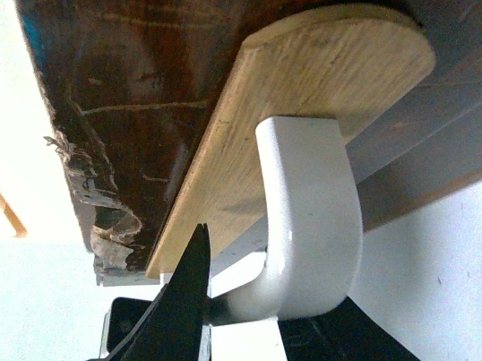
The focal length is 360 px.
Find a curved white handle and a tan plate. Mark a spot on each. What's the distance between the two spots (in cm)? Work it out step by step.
Curved white handle: at (305, 279), depth ~ 5.6 cm
Tan plate: at (339, 62), depth ~ 5.1 cm
Offset across the image ~ 3.3 cm
Depth offset = 5.6 - 5.1 = 0.5 cm
Straight-line distance = sqrt(offset across the image**2 + depth offset**2) = sqrt(3.3**2 + 0.5**2) = 3.3 cm
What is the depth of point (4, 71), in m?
0.098
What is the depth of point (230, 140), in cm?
6.7
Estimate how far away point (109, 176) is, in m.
0.086
